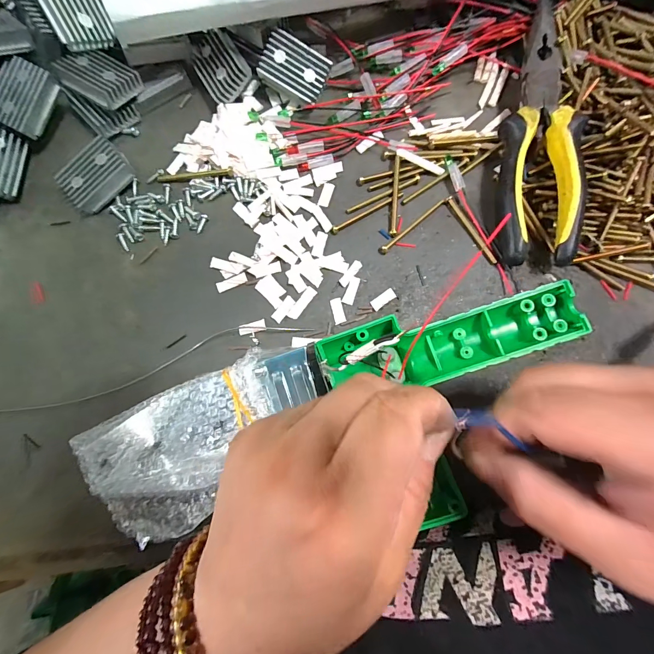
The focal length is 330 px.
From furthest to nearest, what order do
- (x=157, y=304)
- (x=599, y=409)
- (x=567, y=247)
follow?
(x=157, y=304) > (x=567, y=247) > (x=599, y=409)

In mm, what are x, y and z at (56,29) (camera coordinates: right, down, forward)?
(-177, -195, 218)

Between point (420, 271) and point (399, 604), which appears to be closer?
point (399, 604)

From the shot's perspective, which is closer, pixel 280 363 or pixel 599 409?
pixel 599 409

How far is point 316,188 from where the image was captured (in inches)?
9.42

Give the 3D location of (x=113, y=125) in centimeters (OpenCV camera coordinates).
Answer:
(-15.6, -14.8, 24.4)

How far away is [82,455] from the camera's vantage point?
204 millimetres

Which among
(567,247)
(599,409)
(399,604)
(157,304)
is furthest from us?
(157,304)

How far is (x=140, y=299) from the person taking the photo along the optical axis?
0.23 meters

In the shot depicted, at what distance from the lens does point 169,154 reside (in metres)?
0.25

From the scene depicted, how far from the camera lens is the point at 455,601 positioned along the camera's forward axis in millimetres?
153

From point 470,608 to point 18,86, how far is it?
0.41 meters

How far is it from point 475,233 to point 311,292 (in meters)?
0.12

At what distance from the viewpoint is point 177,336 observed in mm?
228

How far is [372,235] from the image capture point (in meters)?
0.23

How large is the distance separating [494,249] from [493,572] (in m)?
0.18

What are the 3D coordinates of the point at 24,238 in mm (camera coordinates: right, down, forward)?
(-219, -64, 242)

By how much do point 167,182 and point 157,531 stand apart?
23.1cm

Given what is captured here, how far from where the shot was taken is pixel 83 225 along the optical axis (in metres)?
0.24

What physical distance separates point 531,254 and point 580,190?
0.145ft

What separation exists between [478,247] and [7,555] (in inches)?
14.43

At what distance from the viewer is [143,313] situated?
9.09 inches
